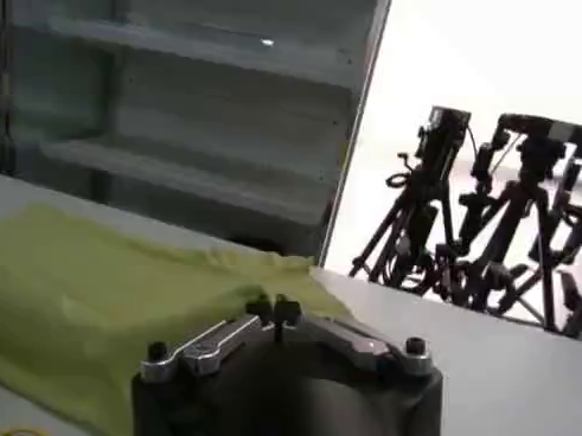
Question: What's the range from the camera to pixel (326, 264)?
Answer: Around 58.9 in.

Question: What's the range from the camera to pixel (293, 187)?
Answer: Around 49.2 in.

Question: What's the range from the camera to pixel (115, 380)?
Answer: Around 11.0 in.

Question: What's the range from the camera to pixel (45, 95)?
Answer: Around 46.4 in.

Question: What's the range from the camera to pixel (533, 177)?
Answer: Around 43.8 in.

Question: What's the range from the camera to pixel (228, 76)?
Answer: Around 53.9 in.

